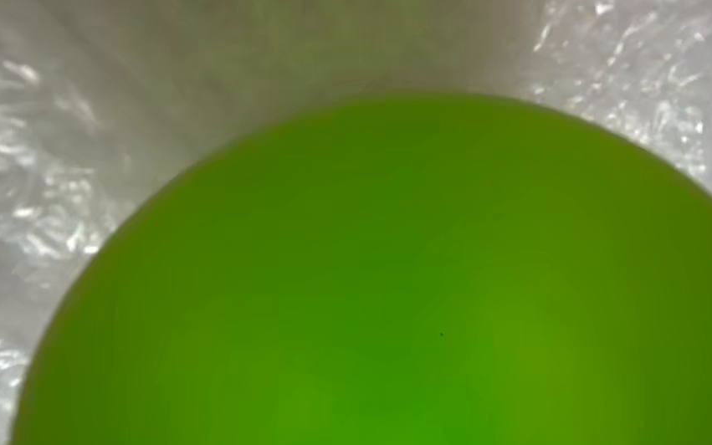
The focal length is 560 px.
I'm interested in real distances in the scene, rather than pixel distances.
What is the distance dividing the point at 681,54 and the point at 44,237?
0.400 feet

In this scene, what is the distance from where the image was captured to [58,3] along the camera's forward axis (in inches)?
3.17

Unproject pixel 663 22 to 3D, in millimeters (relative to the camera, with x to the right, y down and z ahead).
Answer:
(55, -34, 96)

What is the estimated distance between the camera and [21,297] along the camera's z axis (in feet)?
0.37

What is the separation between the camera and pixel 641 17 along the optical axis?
0.10 m

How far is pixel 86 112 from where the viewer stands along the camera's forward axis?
0.09 meters

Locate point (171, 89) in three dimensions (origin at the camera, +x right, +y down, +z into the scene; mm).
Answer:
(-30, -21, 92)

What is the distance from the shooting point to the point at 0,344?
120 millimetres

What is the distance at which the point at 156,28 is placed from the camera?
0.09 m

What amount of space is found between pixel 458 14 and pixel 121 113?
58 millimetres

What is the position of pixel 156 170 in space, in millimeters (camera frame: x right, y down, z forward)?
(-35, -9, 101)

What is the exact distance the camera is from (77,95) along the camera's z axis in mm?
90

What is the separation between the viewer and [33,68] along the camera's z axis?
0.282ft

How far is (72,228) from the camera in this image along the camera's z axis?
0.11m
